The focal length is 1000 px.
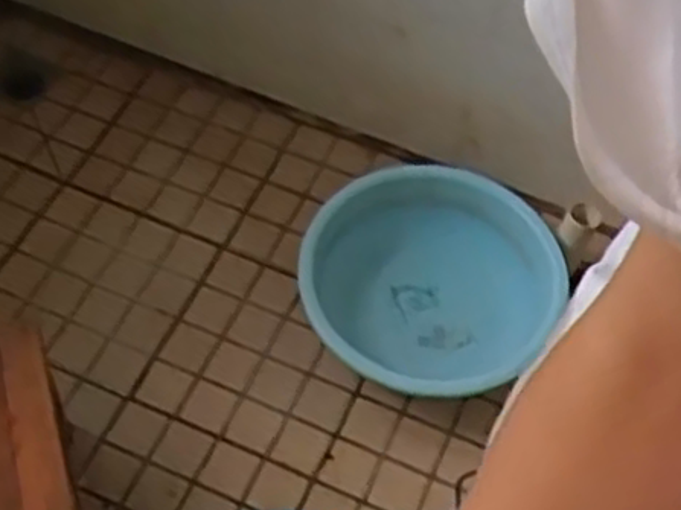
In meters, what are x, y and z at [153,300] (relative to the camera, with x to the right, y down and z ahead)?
(-0.294, 0.072, 1.558)

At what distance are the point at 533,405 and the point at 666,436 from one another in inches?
1.74

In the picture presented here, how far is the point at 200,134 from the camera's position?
178.2 centimetres

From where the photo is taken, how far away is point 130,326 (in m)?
1.532

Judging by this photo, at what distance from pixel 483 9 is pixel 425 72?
133 mm

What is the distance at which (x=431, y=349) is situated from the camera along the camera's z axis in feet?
4.932

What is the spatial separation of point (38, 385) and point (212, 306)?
1.346 ft

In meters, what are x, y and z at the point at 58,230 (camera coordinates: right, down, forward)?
(-0.452, -0.039, 1.590)

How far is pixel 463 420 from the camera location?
142.9 cm

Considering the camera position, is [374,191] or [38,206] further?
[38,206]

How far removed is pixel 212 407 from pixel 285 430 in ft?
0.368

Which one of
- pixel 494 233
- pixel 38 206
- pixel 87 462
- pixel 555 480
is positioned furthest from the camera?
pixel 38 206

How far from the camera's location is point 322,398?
4.838 ft

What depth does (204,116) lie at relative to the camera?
69.78 inches

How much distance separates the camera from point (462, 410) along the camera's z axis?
4.655 feet

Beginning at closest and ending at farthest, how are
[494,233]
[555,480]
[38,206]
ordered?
[555,480] → [494,233] → [38,206]

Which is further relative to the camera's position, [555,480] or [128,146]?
[128,146]

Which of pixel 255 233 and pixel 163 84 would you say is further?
pixel 163 84

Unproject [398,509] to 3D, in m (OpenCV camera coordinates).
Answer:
(0.080, 0.352, 1.386)

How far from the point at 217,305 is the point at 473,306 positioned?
0.393 m

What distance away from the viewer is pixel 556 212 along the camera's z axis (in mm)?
1620

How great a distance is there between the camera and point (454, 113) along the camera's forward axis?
1648 millimetres

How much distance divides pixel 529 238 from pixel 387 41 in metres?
0.362
